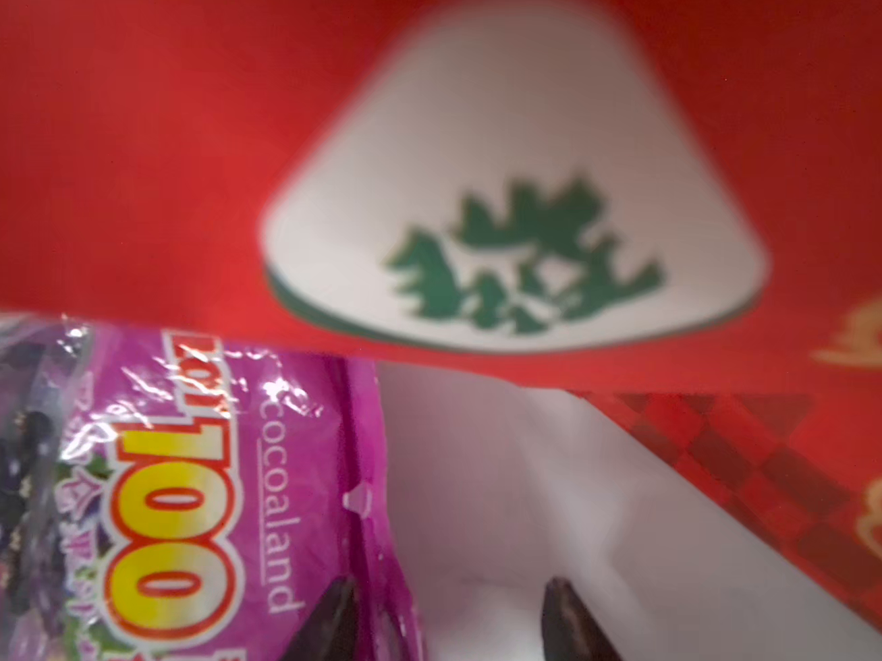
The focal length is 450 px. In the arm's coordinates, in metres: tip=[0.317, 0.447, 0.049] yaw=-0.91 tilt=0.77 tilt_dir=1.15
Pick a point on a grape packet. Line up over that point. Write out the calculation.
Grape packet: at (135, 485)
Spot straight below the gripper: (490, 564)
Error right in the image ≈ -0.061 m
Error up in the image ≈ 0.022 m
Image right, in the arm's axes = (cos(yaw), sin(yaw)) = (cos(-0.91), sin(-0.91)) = (0.614, -0.790)
Image up, in the arm's axes = (-sin(yaw), cos(yaw)) = (0.790, 0.614)
Move = error right · image right + error up · image up = -0.061 · (0.614, -0.790) + 0.022 · (0.790, 0.614) = (-0.020, 0.062) m
Target = tip + move = (0.317, 0.447) + (-0.020, 0.062) = (0.297, 0.509) m
Distance to move = √((-0.020)² + 0.062²) = 0.065 m
Lined up already (within 0.02 m)? 0.065 ≥ 0.02, so no
